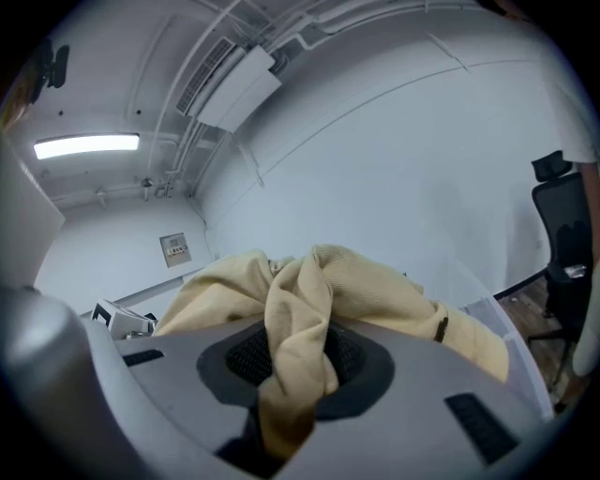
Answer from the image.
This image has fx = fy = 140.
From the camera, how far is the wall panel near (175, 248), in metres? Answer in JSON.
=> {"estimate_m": 2.04}
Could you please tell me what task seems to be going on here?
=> Handling or folding a garment
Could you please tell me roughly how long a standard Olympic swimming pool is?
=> A standard Olympic swimming pool is 50 metres long.
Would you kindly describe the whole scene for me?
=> A wide-angle view from the gripper shows a pale yellow, crumpled cloth item in front of it, in a room with plain white walls. A lit ceiling light, exposed pipes and a boxy unit are overhead. A black office chair stands on the right, with part of a person visible beside it.
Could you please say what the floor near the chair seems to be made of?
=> It seems to be made of wood or a wood-look material.
